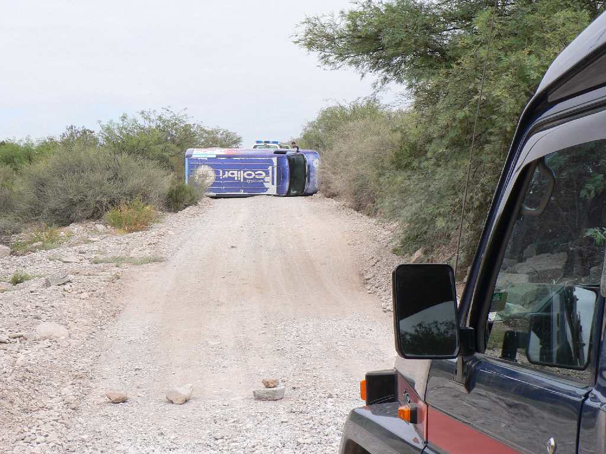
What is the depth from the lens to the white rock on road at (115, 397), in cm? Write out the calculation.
Opposite edges: (105, 397), (128, 397)
Physical span across the view ≈ 22.7 cm
Apparent span = 128 - 105 = 23 px
Focal length ≈ 660 px
Distance = focal length · physical span / apparent span = 660 · 22.7 / 23 = 651.4 cm
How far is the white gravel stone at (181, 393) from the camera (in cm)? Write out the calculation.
Opposite edges: (165, 398), (192, 392)
Physical span across the view ≈ 27.7 cm
Apparent span = √((192 - 165)² + (398 - 392)²) = 28 px
Distance = focal length · physical span / apparent span = 660 · 27.7 / 28 = 652.9 cm
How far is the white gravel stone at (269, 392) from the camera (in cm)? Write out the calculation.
Opposite edges: (253, 396), (285, 392)
Physical span across the view ≈ 32.2 cm
Apparent span = √((285 - 253)² + (396 - 392)²) = 32 px
Distance = focal length · physical span / apparent span = 660 · 32.2 / 32 = 664.1 cm
